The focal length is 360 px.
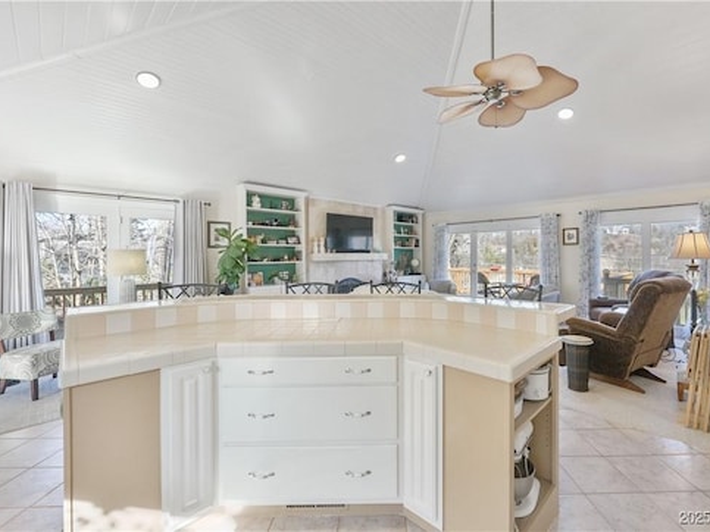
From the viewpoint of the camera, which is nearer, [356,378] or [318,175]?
[356,378]

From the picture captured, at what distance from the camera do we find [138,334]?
1.92 meters

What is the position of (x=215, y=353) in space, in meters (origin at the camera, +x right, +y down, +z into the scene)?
(-0.62, 0.39, 1.66)

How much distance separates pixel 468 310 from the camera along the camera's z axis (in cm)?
202

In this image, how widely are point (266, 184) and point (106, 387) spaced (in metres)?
4.68

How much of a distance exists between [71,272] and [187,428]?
4192mm

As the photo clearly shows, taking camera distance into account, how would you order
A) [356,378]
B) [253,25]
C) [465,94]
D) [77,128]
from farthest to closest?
[77,128] → [253,25] → [465,94] → [356,378]

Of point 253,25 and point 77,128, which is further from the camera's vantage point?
point 77,128

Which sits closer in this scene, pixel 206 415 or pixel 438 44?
pixel 206 415

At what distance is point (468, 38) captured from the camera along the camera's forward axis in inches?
132

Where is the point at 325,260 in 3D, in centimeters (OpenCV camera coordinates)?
(-51, -9, 665)

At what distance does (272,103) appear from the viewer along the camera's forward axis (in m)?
4.01

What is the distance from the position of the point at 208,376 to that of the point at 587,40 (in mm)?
3994

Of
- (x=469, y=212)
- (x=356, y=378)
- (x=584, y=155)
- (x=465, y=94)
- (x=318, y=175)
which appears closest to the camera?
(x=356, y=378)

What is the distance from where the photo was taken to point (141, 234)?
514cm

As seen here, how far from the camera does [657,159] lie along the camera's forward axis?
4476 millimetres

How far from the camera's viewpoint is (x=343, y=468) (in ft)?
5.45

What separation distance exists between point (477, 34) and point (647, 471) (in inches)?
146

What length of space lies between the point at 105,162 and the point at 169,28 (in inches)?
89.9

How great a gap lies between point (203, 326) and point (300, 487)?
983 mm

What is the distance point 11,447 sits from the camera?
2.63 metres

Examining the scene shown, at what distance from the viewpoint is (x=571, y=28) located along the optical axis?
2.95 m

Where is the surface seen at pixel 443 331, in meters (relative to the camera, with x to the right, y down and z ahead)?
(0.47, 0.34, 1.81)
